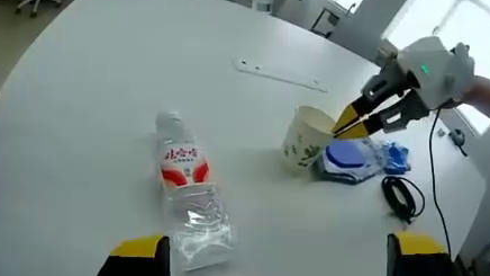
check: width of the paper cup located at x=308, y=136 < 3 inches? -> yes
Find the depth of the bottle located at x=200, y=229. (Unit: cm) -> 19.0 centimeters
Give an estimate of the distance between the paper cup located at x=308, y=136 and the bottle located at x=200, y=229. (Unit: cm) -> 18.2 centimeters
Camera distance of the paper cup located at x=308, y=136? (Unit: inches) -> 12.3 inches
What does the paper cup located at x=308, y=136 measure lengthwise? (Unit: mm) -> 95 millimeters
